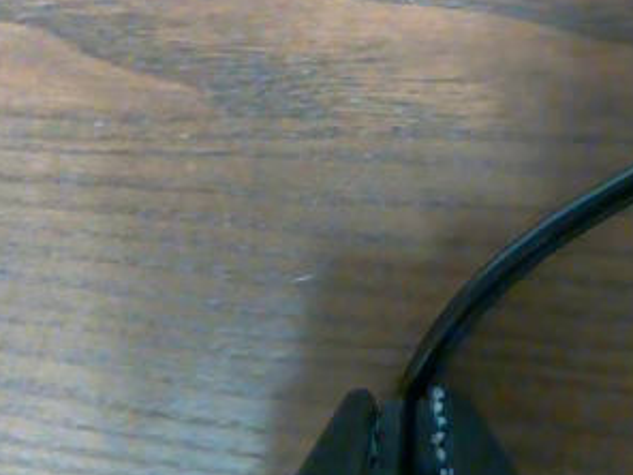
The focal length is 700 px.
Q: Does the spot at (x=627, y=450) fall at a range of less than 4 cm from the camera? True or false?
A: false
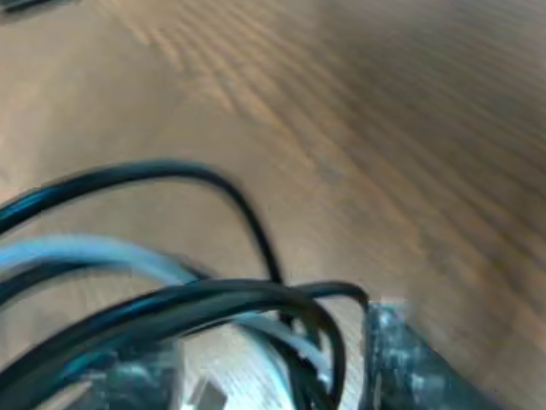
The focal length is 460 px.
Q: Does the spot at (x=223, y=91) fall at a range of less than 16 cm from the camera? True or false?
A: false
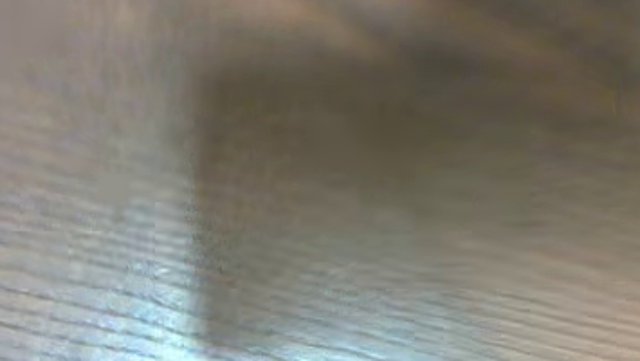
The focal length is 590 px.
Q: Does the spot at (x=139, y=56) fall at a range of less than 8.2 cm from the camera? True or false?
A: false
